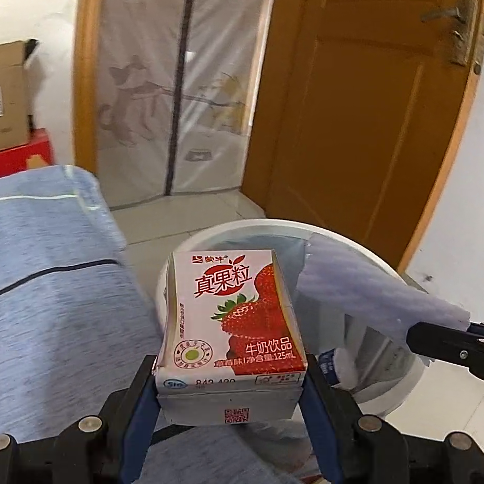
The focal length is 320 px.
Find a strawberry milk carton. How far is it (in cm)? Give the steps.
Position in the image: (230, 361)
Endpoints: (164, 338), (299, 336)
Size in the image = sqrt((299 - 164)^2 + (338 - 336)^2) = 135 px
Real size ≈ 4.7 cm
Depth = focal length * real size / size in the image = 320 * 4.7 / 135 = 11.1 cm
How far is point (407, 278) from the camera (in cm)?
113.6
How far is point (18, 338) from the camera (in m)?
0.188
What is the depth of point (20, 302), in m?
0.212
